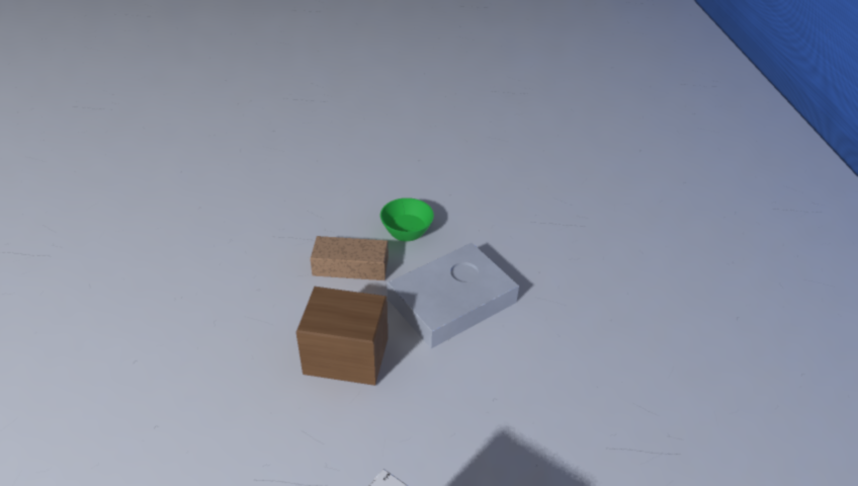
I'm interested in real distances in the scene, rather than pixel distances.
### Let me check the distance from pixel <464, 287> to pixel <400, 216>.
12.9 cm

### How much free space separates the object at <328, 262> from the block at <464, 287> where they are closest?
2.0 cm

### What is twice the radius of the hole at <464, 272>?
2.5 cm

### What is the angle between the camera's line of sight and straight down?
48 degrees

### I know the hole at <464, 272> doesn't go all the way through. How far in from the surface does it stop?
0.3 cm

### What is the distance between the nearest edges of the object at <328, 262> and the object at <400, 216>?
1.8 cm

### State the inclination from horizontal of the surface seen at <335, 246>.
0 degrees

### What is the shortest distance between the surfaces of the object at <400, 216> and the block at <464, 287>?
4.2 cm

